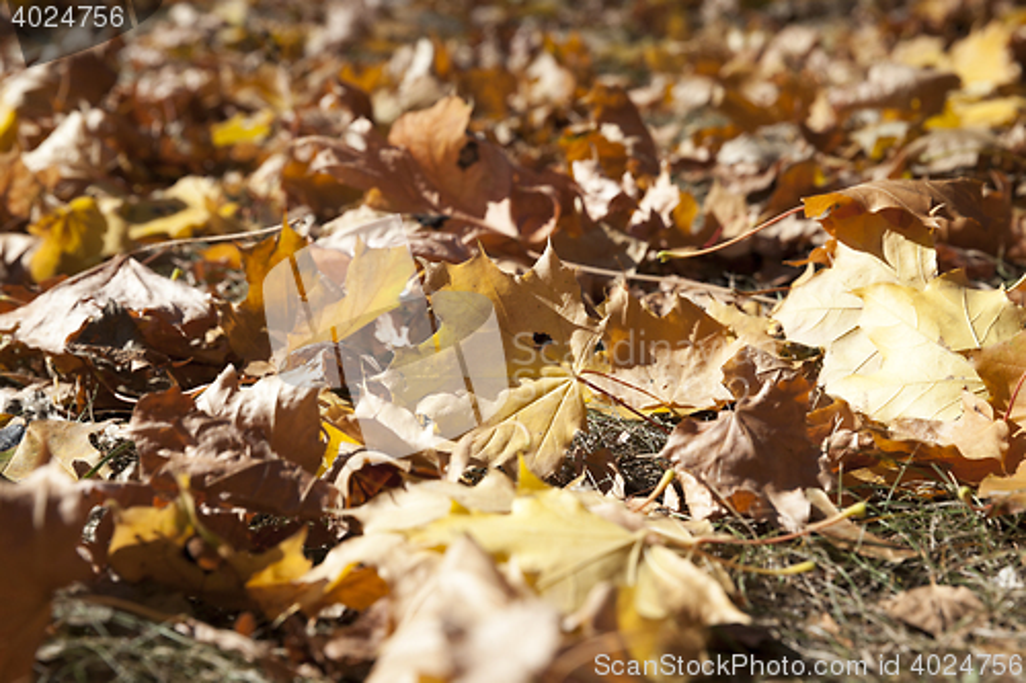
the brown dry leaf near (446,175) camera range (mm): 461
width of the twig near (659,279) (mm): 3
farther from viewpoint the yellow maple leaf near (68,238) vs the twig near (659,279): yellow maple leaf
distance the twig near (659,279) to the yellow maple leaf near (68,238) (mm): 309
